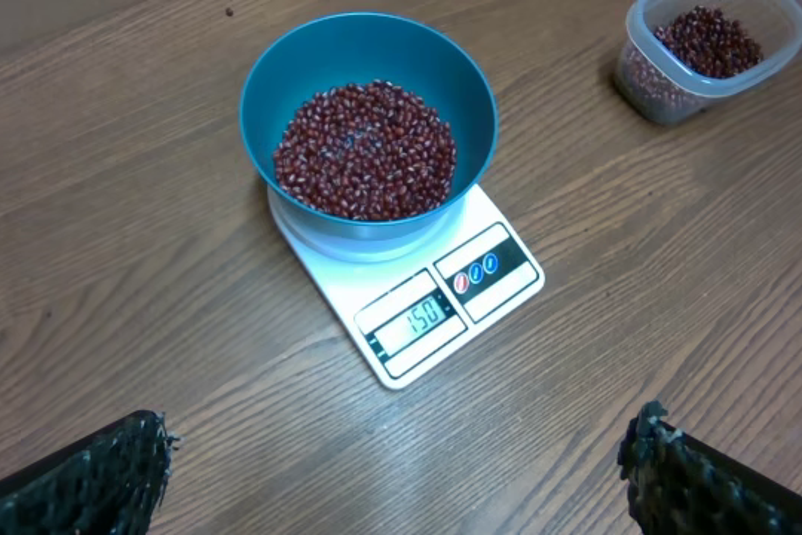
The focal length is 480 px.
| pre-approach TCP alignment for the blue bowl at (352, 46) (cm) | left 4 / up 6 |
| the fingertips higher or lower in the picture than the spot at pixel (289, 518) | higher |
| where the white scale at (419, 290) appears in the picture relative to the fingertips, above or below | above |
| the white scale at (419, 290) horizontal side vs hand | right |
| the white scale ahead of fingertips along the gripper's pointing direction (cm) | 24 |
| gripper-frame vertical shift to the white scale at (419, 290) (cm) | down 10 |
